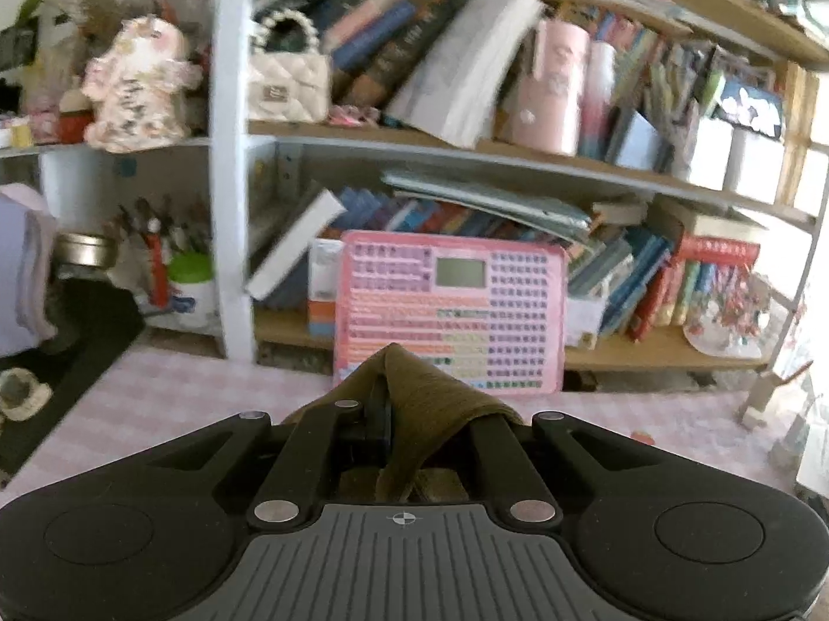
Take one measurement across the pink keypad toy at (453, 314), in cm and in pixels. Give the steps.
Physical span ≈ 31.3 cm
Edge pixels: (335, 305), (564, 323)
Span in the image = sqrt((564 - 335)^2 + (323 - 305)^2) = 230 px
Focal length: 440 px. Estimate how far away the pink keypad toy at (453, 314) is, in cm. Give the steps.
Distance from the camera = focal length * physical span / span in the image = 440 * 31.3 / 230 = 59.9 cm
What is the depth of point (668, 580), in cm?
3.8
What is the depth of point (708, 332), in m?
0.625
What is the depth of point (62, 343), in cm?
45.1
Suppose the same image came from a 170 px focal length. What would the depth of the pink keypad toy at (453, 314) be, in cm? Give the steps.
Distance from the camera = focal length * physical span / span in the image = 170 * 31.3 / 230 = 23.1 cm
